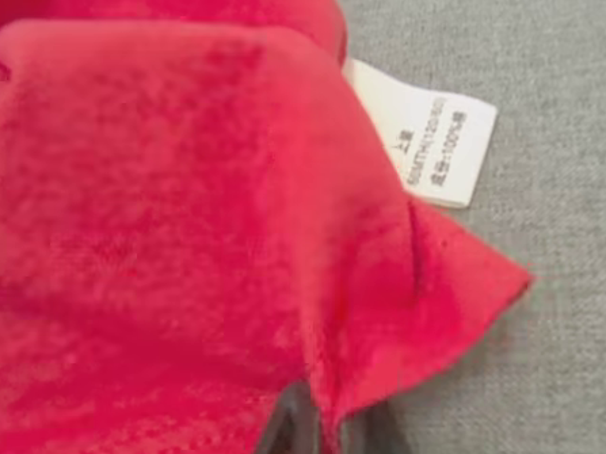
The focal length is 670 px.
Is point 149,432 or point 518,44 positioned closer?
point 149,432

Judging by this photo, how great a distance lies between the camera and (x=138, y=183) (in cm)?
11.1

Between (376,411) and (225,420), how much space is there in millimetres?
28

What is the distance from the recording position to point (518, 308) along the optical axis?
0.107 meters

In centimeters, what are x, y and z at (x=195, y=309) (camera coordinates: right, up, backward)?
(-1.7, -1.3, -10.9)

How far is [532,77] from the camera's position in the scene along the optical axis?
14.6 cm

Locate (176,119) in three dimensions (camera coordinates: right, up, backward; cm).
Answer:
(-2.0, 1.6, -11.3)

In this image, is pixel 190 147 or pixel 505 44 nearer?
pixel 190 147

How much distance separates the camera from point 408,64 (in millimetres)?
167

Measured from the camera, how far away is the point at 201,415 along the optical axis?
10.9cm

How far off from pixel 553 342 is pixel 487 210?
0.032 metres

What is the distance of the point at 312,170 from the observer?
110 millimetres

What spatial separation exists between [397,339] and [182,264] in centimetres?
3.7

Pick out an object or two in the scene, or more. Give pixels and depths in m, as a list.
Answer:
- white care label (439, 149): 0.139 m

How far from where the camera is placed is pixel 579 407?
92mm

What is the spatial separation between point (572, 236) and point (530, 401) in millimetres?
33

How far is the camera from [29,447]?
0.109 m
